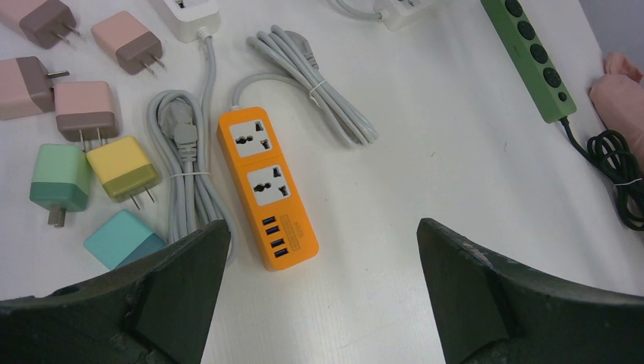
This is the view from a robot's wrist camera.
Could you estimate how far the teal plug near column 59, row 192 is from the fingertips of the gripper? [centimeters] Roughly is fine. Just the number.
22
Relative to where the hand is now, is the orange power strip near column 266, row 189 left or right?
left
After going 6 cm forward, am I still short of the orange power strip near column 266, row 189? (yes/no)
yes
